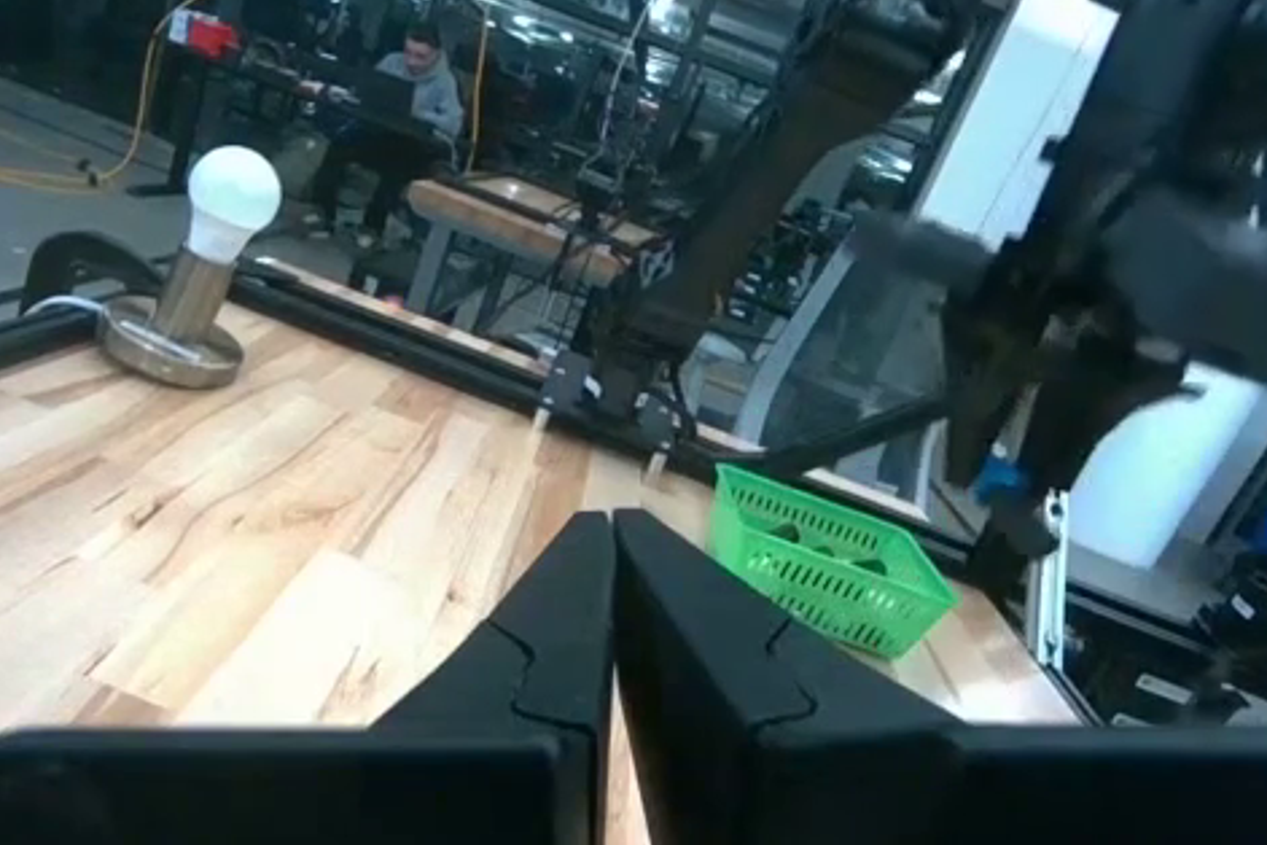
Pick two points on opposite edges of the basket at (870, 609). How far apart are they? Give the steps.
Real span ≈ 15.7 cm
Edges: (712, 527), (945, 611)
Span in pixels = √((945 - 712)² + (611 - 527)²) = 248 px
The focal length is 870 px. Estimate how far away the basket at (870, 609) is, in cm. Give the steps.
Distance from the camera = focal length · real span / span in pixels = 870 · 15.7 / 248 = 55.1 cm
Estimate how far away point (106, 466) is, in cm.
45.8
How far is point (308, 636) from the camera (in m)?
0.387
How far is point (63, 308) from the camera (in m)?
0.592
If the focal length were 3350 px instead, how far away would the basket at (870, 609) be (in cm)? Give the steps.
Distance from the camera = focal length · real span / span in pixels = 3350 · 15.7 / 248 = 212.1 cm
